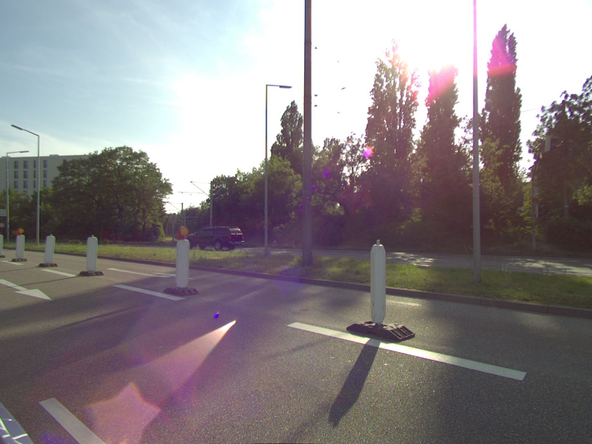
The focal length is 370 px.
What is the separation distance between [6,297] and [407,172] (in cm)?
2720

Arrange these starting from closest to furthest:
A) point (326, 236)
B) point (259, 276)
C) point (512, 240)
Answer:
point (259, 276)
point (512, 240)
point (326, 236)

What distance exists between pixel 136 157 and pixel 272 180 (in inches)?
780

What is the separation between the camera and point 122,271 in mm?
12616

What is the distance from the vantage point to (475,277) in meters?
8.98

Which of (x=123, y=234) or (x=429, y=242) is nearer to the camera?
(x=429, y=242)

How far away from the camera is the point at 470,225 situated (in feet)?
84.9

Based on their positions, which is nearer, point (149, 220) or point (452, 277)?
point (452, 277)

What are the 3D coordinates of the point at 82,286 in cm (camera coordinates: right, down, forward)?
(-548, 161, 929)

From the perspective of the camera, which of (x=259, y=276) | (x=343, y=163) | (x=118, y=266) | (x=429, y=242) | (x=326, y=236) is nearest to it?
(x=259, y=276)

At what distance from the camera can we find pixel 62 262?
16.4 m

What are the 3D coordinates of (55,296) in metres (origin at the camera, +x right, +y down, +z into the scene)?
(-5.22, 1.58, 7.84)

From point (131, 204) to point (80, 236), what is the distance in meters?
11.7

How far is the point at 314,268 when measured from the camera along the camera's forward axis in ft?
38.4

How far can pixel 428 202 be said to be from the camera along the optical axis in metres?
42.6

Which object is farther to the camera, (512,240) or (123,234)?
(123,234)

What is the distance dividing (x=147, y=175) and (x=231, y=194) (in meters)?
12.2

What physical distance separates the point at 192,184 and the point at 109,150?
1822 centimetres

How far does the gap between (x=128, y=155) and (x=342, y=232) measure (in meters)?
36.7

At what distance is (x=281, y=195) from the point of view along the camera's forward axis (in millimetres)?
44235

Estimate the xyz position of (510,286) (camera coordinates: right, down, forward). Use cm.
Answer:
(432, 127, 761)

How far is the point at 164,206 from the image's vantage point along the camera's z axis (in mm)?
57104

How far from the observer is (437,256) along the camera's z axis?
21940 mm
